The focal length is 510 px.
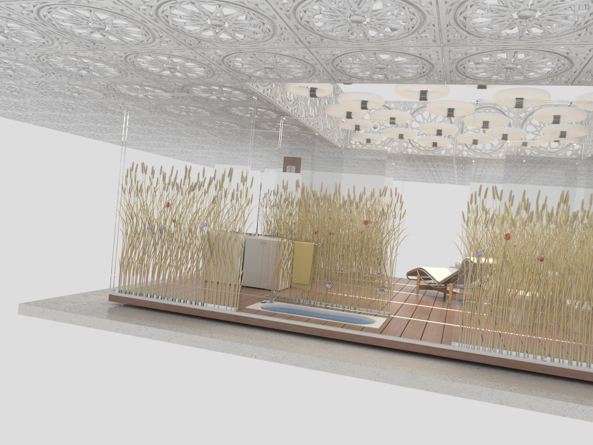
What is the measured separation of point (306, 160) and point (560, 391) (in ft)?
13.7

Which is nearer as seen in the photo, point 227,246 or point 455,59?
point 455,59

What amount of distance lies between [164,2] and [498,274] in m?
4.03

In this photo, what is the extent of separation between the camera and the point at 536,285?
5.16 m

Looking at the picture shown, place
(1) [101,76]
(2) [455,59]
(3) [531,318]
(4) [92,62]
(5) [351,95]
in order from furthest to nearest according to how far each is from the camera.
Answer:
1. (5) [351,95]
2. (1) [101,76]
3. (4) [92,62]
4. (3) [531,318]
5. (2) [455,59]

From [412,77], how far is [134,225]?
12.6 feet

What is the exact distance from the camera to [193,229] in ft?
20.8

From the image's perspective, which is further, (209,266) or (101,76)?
(101,76)

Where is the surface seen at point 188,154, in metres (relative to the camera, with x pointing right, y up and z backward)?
(-1.34, 0.84, -6.38)

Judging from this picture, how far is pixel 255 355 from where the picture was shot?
535 centimetres

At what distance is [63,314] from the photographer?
6.11 metres

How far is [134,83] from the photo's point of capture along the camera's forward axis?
6910mm

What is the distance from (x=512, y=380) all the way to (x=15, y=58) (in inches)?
261

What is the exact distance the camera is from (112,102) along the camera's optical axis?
8.46 metres

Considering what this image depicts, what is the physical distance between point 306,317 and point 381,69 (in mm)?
2985

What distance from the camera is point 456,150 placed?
37.6ft

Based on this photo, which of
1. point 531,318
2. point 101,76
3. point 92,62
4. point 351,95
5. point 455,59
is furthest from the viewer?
point 351,95

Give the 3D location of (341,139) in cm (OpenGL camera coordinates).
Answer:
(62, 114, -707)

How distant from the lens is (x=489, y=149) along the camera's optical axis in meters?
5.31

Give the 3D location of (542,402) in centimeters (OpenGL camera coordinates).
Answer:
(216, -158, -452)

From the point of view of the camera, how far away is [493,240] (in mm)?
5289

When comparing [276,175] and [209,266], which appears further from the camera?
[276,175]

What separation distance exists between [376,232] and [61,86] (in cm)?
506
